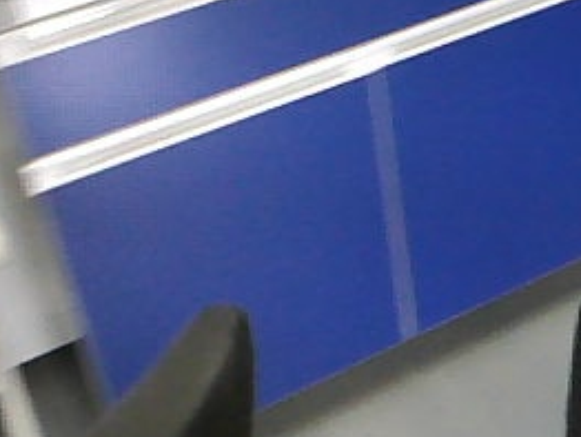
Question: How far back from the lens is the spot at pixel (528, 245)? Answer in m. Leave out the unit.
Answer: 1.52

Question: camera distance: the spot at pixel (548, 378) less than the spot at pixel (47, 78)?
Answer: no

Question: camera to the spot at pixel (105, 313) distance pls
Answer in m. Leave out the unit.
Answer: 1.30

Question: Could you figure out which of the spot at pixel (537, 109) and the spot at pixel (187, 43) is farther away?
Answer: spot at pixel (537, 109)

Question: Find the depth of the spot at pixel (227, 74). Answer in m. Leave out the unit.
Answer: 1.19

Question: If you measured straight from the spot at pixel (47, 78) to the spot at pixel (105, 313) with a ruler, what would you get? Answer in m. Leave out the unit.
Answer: 0.31

